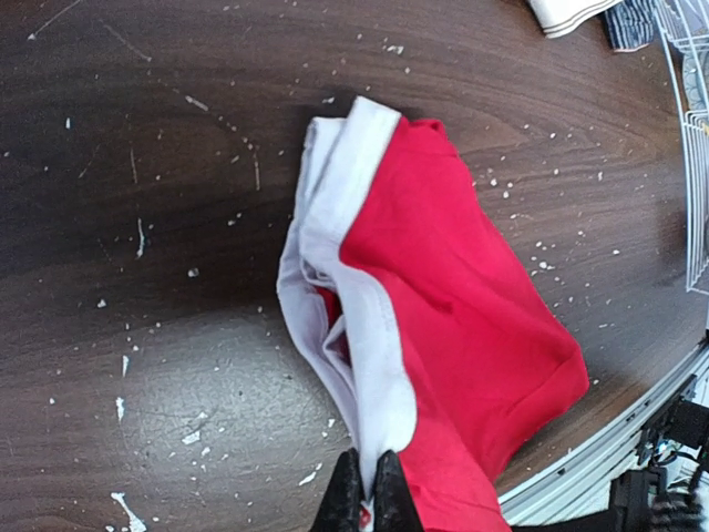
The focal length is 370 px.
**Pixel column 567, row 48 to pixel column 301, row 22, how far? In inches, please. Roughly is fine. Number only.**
8

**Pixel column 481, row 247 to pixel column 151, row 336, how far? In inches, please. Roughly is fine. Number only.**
7

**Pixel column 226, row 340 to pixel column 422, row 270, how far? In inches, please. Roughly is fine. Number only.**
4

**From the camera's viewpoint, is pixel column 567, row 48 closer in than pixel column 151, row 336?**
no

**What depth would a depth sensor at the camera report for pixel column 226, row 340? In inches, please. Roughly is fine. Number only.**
6

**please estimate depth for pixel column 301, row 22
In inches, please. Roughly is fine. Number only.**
6

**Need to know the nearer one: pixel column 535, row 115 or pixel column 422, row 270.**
pixel column 422, row 270

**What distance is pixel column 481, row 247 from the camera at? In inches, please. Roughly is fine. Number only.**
7

